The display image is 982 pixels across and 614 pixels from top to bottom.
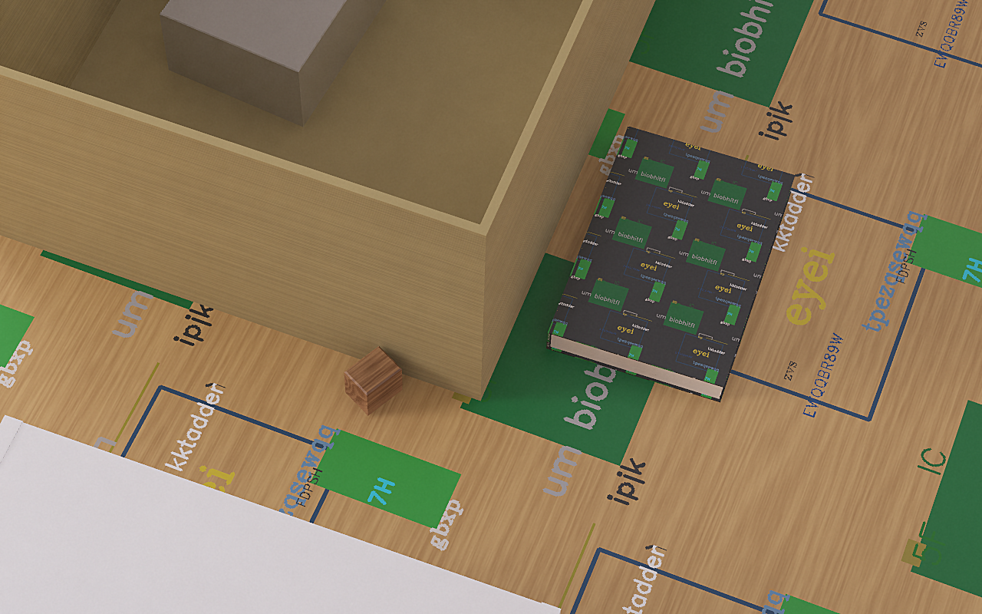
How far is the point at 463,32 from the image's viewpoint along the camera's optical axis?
1.828 meters

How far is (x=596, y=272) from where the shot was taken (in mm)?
1693

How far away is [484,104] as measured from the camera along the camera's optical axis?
1.793 metres

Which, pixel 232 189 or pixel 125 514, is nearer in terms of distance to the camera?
pixel 125 514

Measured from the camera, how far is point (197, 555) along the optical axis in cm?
131.5

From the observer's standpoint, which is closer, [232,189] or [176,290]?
[232,189]

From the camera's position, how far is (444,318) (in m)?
1.583

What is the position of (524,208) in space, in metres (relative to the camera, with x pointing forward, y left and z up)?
(1.578, -0.023, 0.067)

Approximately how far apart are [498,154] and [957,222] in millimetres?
351

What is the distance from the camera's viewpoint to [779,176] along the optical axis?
174.0 centimetres

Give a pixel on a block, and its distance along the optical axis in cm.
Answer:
(373, 381), 163.3 cm

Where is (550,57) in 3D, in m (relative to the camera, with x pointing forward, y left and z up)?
(1.817, -0.047, 0.195)

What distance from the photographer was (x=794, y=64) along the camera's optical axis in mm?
1822

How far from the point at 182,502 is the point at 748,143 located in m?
0.632

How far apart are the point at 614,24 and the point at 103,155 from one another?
0.386 meters

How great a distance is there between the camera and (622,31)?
1.741 m

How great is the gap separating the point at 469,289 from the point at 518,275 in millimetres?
111
